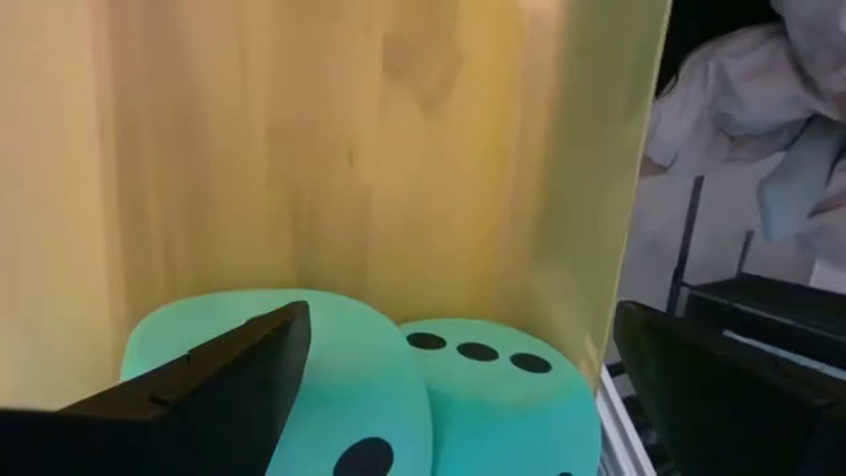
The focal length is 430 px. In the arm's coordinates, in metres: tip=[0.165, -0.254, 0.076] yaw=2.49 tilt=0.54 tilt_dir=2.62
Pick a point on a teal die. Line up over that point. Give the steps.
Teal die: at (516, 417)
Spot straight below the gripper: (345, 238)
Error right in the image ≈ 0.029 m
Error up in the image ≈ -0.050 m
Image right, in the arm's axes = (cos(yaw), sin(yaw)) = (cos(2.49), sin(2.49)) = (-0.795, 0.606)
Image up, in the arm's axes = (-sin(yaw), cos(yaw)) = (-0.606, -0.795)
Move = error right × image right + error up × image up = 0.029 × (-0.795, 0.606) + (-0.050) × (-0.606, -0.795) = (0.007, 0.057) m
Target = tip + move = (0.165, -0.254) + (0.007, 0.057) = (0.172, -0.197) m
Length of the move = √(0.007² + 0.057²) = 0.057 m
Lined up before moving (within 0.02 m)? 0.057 ≥ 0.02, so no
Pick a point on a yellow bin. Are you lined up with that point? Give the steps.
Yellow bin: at (368, 150)
Spot straight below the gripper: (345, 238)
Error right in the image ≈ 0.012 m
Error up in the image ≈ 0.035 m
Image right, in the arm's axes = (cos(yaw), sin(yaw)) = (cos(2.49), sin(2.49)) = (-0.795, 0.606)
Image up, in the arm's axes = (-sin(yaw), cos(yaw)) = (-0.606, -0.795)
Move = error right × image right + error up × image up = 0.012 × (-0.795, 0.606) + 0.035 × (-0.606, -0.795) = (-0.031, -0.021) m
Target = tip + move = (0.165, -0.254) + (-0.031, -0.021) = (0.134, -0.275) m
Length of the move = √((-0.031)² + (-0.021)²) = 0.037 m
Lined up (within 0.02 m)? 0.037 ≥ 0.02, so no
